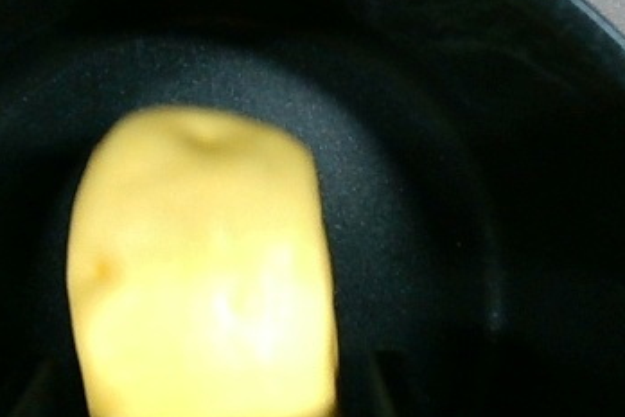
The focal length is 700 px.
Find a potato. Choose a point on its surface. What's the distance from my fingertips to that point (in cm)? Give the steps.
Where the fingertips would meet: pixel (213, 376), depth ~ 16.4 cm
Potato: pixel (200, 302), depth ~ 13.2 cm
Forward = object depth - fingertip depth = 13.2 - 16.4 = -3.2 cm
Right of the fingertips ~ 0.0 cm
Down from the fingertips ~ -2.6 cm
Straight-line distance = sqrt(forward**2 + right**2 + down**2) = sqrt((-3.2)**2 + 0.0**2 + (-2.6)**2) = 4.1 cm
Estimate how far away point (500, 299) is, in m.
0.179
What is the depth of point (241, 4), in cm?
16.3
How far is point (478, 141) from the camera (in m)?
0.167
